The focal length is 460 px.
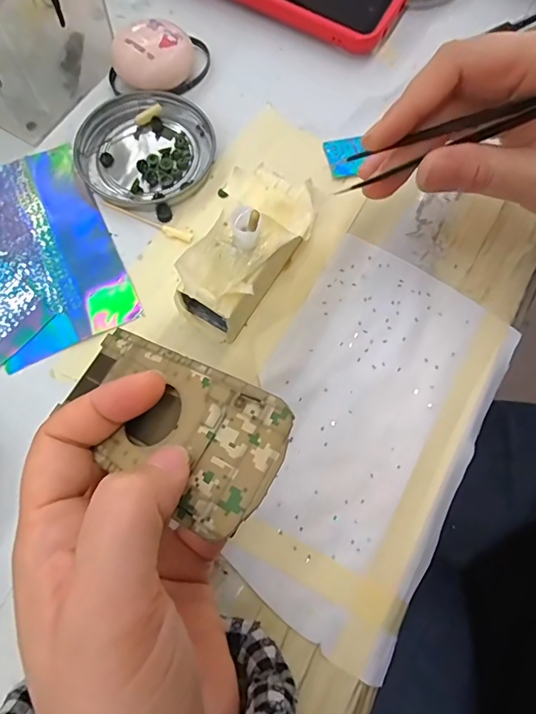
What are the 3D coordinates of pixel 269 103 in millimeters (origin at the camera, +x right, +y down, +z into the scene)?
(1, -159, 289)

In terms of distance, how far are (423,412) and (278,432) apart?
0.110 m

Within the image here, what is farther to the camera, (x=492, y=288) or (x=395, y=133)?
(x=492, y=288)

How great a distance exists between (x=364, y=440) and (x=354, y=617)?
0.254ft

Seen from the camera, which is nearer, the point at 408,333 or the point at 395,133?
the point at 395,133

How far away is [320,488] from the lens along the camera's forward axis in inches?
8.61

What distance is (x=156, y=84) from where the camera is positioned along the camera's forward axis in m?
0.277

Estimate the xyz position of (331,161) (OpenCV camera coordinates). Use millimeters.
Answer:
(38, -118, 279)

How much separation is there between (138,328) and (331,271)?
108mm

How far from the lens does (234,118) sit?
284 millimetres

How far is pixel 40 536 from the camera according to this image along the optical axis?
5.57 inches

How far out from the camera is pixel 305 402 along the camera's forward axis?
0.232m

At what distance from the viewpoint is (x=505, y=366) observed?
0.241 meters

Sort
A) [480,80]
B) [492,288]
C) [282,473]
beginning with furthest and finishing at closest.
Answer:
[492,288]
[282,473]
[480,80]

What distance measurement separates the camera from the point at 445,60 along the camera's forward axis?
0.581 ft

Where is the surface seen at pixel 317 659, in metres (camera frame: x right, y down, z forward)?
(0.021, 0.128, 0.195)

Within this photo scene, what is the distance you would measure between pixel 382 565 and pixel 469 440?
0.073 meters

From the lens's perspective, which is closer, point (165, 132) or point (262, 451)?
point (262, 451)

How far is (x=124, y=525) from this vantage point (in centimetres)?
11.7

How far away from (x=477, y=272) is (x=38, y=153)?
0.264m

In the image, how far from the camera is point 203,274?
8.37 inches

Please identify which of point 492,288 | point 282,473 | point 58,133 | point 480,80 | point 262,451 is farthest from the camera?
point 58,133
